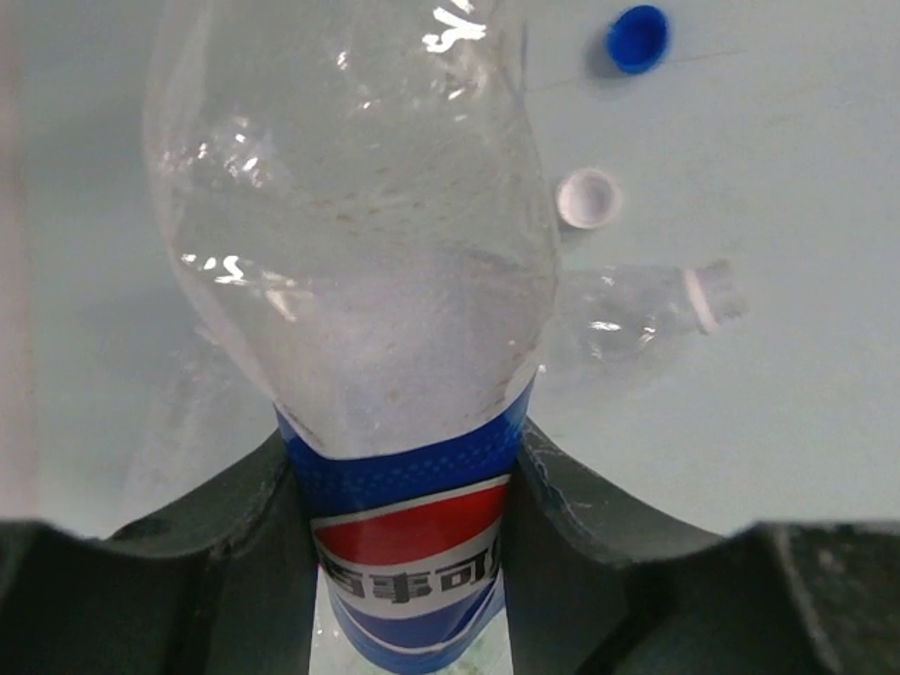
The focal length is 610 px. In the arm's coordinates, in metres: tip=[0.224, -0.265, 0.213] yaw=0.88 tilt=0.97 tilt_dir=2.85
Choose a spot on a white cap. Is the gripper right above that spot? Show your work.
White cap: at (589, 190)
Going straight down, the gripper lands at: (603, 364)
Gap right in the picture: about -0.007 m
Gap up in the picture: about 0.094 m
Picture right, in the arm's axes = (cos(yaw), sin(yaw)) = (cos(0.88), sin(0.88)) = (0.637, 0.771)
Picture up, in the arm's axes = (-sin(yaw), cos(yaw)) = (-0.771, 0.637)
Move = gap right * picture right + gap up * picture up = -0.007 * (0.637, 0.771) + 0.094 * (-0.771, 0.637) = (-0.077, 0.054) m
Target = tip + move = (0.224, -0.265) + (-0.077, 0.054) = (0.147, -0.211) m
Length of the move = sqrt((-0.077)^2 + 0.054^2) = 0.094 m
Lined up (within 0.02 m)? 0.094 >= 0.02, so no
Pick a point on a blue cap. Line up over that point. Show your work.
Blue cap: at (639, 35)
Going straight down, the gripper lands at: (603, 364)
Gap right in the picture: about 0.020 m
Gap up in the picture: about 0.169 m
Picture right, in the arm's axes = (cos(yaw), sin(yaw)) = (cos(0.88), sin(0.88)) = (0.637, 0.771)
Picture up, in the arm's axes = (-sin(yaw), cos(yaw)) = (-0.771, 0.637)
Move = gap right * picture right + gap up * picture up = 0.020 * (0.637, 0.771) + 0.169 * (-0.771, 0.637) = (-0.118, 0.123) m
Target = tip + move = (0.224, -0.265) + (-0.118, 0.123) = (0.106, -0.142) m
Length of the move = sqrt((-0.118)^2 + 0.123^2) = 0.170 m
Lined up to begin with (within 0.02 m)? 0.170 >= 0.02, so no
